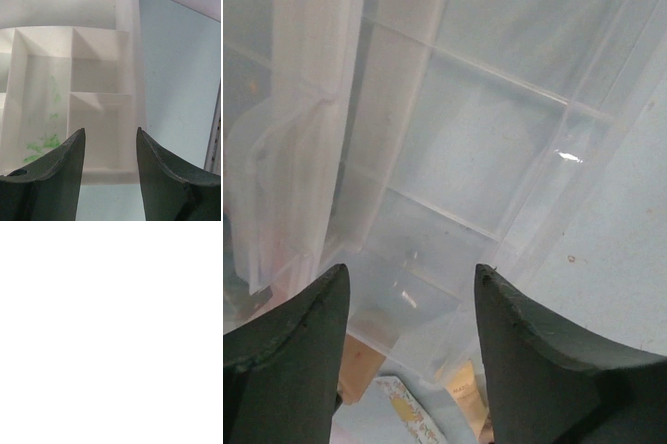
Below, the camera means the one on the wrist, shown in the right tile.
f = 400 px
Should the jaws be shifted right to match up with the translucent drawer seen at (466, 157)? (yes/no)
Yes
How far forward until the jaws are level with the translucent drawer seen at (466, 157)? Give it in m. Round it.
0.07 m
